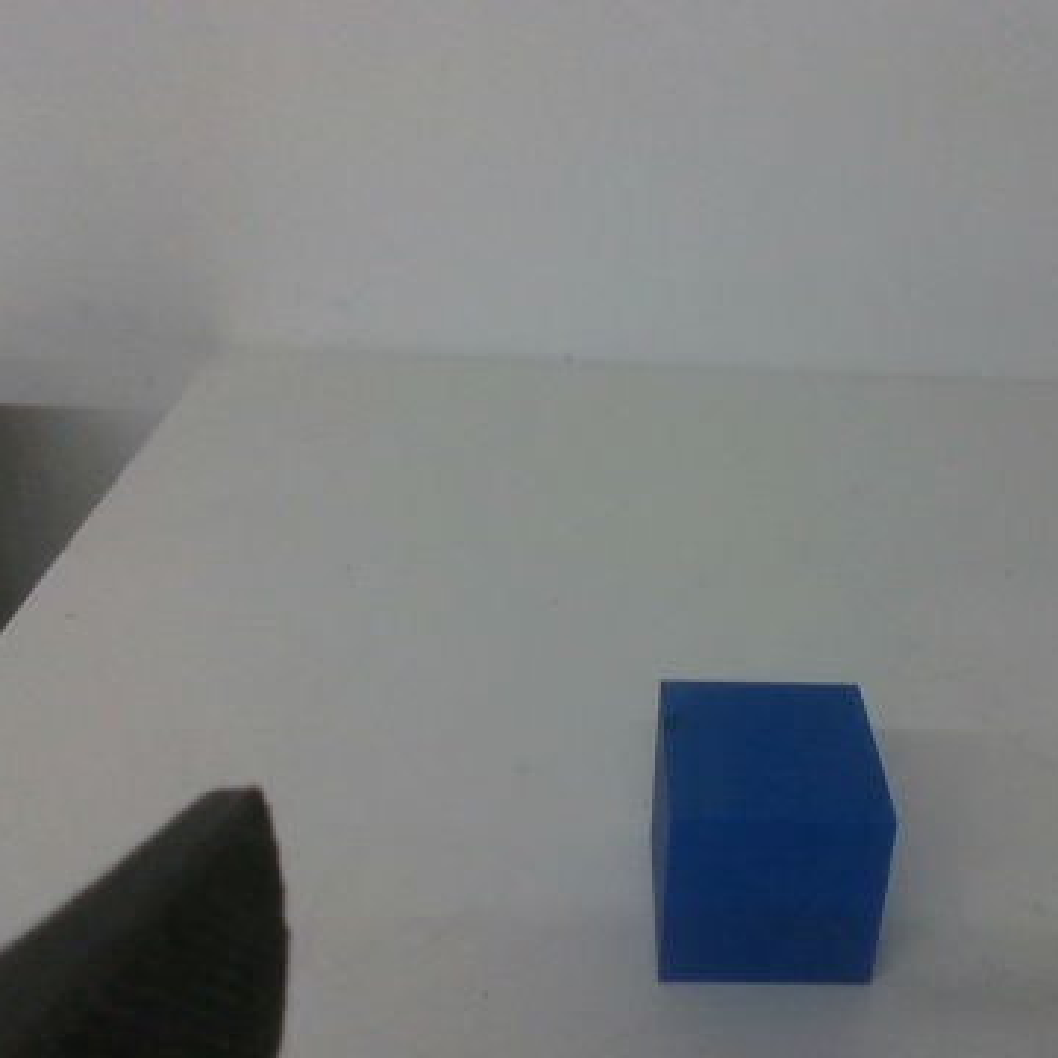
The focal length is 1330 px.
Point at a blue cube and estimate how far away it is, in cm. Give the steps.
Location: (774, 806)
Opposite edges: (774, 686), (774, 980)
Span in the image = 980 − 686 = 294 px
Physical span ≈ 6.8 cm
Distance from the camera = focal length × physical span ÷ span in the image = 1330 × 6.8 ÷ 294 = 30.8 cm
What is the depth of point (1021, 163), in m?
0.591
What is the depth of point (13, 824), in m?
0.356
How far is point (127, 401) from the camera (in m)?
0.664
